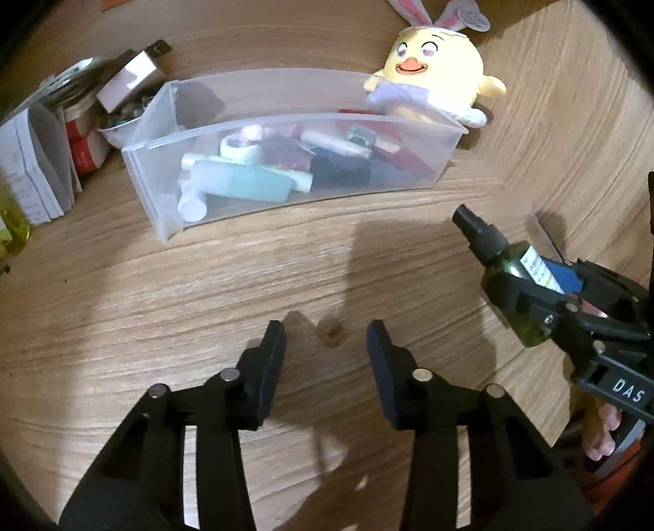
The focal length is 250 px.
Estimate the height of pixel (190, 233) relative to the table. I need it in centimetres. About 0.0cm
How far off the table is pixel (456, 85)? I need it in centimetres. About 10.1cm
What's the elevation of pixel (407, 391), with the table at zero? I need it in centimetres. About 5.2cm
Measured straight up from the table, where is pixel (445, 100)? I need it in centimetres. About 8.0cm
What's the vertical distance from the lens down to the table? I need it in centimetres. About 13.0cm
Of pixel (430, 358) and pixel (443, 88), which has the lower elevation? Pixel (430, 358)
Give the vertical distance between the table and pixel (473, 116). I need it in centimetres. About 7.5cm
